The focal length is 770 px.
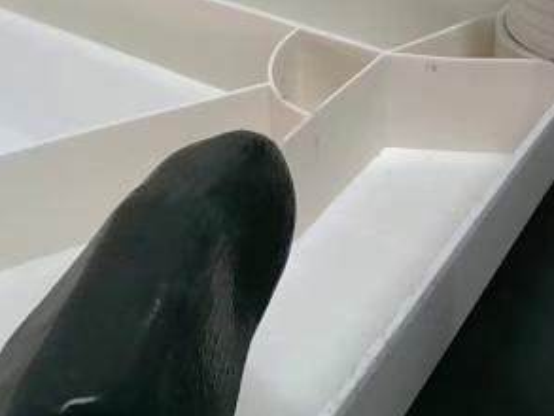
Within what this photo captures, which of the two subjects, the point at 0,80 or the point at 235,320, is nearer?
the point at 235,320

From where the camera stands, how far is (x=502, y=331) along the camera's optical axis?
0.173 metres

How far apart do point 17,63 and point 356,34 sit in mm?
118

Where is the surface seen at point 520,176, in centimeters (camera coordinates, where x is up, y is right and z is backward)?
(0.7, 5.8, -17.6)

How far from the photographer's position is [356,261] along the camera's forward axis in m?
0.189

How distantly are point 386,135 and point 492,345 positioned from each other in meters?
0.070

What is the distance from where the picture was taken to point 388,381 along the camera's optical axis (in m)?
0.144

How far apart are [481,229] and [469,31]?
3.10 inches

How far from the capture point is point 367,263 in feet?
0.617

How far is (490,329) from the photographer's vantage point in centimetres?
17.4

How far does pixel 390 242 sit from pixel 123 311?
0.132m

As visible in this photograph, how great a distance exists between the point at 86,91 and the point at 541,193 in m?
0.149

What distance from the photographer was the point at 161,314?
0.065 meters

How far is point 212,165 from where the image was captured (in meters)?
0.088

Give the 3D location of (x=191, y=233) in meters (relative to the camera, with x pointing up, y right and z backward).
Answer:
(-0.002, -0.008, -0.073)

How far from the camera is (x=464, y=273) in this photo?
0.536 ft

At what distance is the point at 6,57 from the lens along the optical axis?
0.280 metres

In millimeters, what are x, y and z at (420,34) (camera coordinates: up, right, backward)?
(55, 45, -236)

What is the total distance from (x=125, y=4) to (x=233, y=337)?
207 mm
